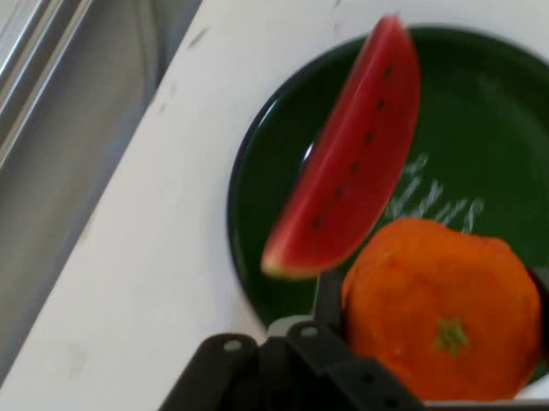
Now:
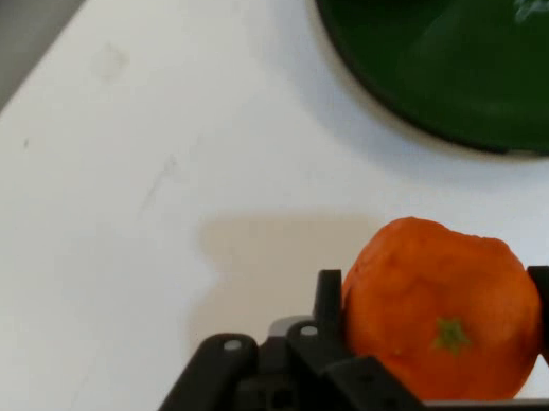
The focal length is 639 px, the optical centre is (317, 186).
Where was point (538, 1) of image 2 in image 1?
hidden
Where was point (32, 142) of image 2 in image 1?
out of view
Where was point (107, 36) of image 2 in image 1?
[66, 339]
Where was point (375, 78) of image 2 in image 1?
hidden
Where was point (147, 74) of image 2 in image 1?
[107, 370]
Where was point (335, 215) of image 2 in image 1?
out of view
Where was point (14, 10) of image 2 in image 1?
out of view
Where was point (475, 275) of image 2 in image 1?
moved
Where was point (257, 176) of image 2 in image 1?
out of view
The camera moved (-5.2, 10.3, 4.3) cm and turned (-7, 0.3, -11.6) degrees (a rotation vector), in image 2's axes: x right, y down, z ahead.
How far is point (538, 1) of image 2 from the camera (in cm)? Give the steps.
In image 1: hidden, so can't triangulate
Depth by eye: about 34.3 cm
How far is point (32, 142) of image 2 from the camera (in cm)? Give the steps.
In image 1: out of view, so can't triangulate
Depth by eye: about 38.0 cm
